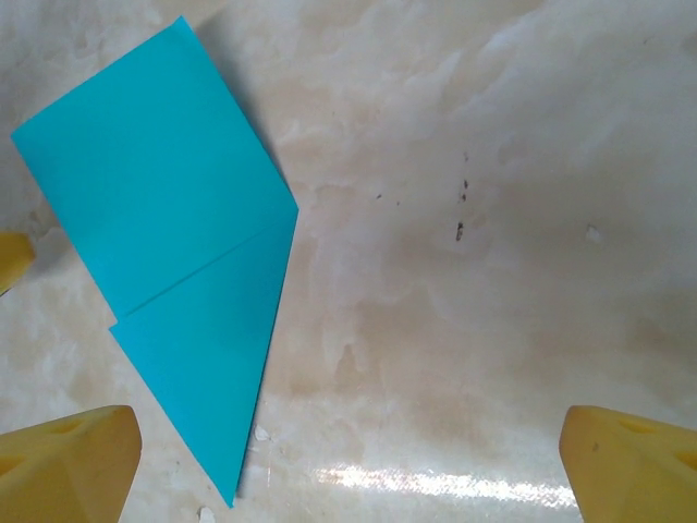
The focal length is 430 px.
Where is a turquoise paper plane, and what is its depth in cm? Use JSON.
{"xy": [175, 207], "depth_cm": 18.5}
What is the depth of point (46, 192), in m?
0.19
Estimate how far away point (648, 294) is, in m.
0.12
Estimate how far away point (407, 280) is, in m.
0.15
